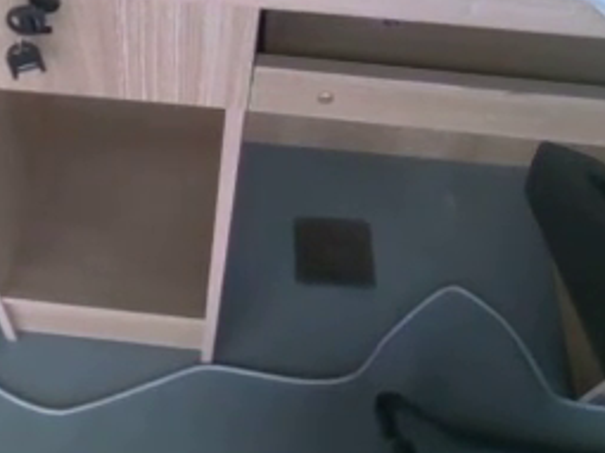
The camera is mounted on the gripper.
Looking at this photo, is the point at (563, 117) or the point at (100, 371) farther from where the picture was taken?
The point at (100, 371)

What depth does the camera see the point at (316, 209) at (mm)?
~1264 millimeters

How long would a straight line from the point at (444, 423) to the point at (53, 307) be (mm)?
~537 millimeters

